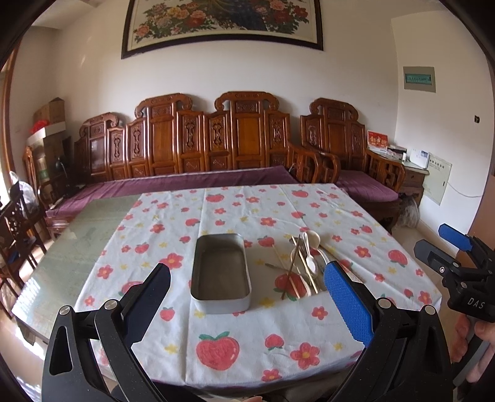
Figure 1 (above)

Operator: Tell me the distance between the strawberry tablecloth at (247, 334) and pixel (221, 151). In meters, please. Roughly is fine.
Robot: 1.37
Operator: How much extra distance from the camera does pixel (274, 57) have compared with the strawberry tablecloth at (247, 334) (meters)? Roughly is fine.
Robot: 0.91
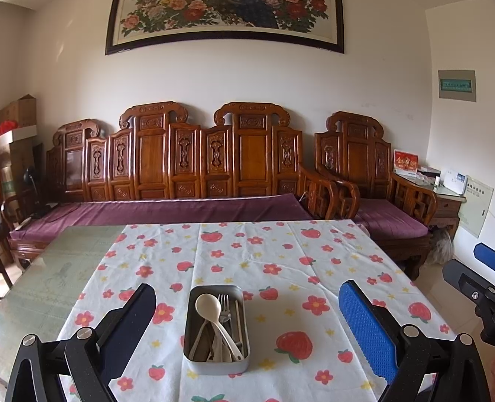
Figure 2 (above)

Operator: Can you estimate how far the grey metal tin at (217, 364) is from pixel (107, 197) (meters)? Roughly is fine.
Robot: 1.57
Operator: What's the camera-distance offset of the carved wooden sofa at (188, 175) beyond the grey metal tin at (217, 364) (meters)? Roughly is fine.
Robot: 1.21
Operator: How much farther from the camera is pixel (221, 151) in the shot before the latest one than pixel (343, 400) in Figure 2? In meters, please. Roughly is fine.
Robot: 1.20
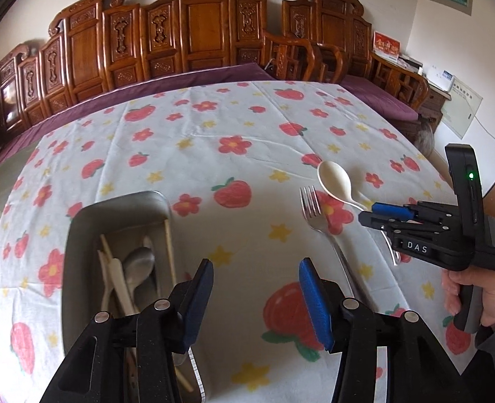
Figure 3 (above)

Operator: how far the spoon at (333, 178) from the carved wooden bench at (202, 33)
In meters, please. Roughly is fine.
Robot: 1.13
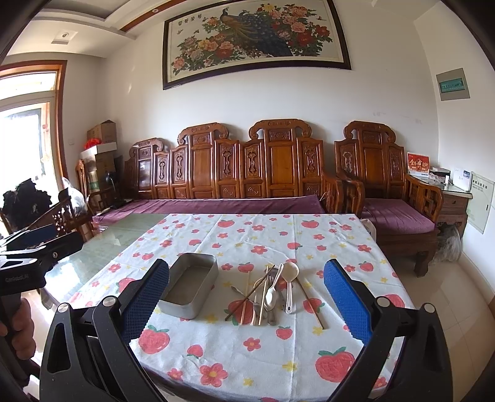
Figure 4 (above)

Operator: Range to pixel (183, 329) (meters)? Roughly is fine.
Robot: 0.36
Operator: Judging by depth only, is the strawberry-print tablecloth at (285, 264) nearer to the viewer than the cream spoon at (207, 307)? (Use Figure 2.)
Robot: no
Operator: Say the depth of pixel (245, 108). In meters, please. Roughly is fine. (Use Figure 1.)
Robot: 1.38
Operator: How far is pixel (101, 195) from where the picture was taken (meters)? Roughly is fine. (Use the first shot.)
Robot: 1.13
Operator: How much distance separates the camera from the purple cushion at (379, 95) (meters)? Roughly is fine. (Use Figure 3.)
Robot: 0.89
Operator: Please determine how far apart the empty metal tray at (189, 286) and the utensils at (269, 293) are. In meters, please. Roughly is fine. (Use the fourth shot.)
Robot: 0.23
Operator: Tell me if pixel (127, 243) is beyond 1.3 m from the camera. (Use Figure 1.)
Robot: no
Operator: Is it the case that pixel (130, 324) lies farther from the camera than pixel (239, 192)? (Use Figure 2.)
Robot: no
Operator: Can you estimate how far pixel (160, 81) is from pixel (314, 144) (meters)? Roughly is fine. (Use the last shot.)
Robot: 1.69
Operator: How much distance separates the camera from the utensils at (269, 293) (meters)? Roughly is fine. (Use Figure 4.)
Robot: 0.43
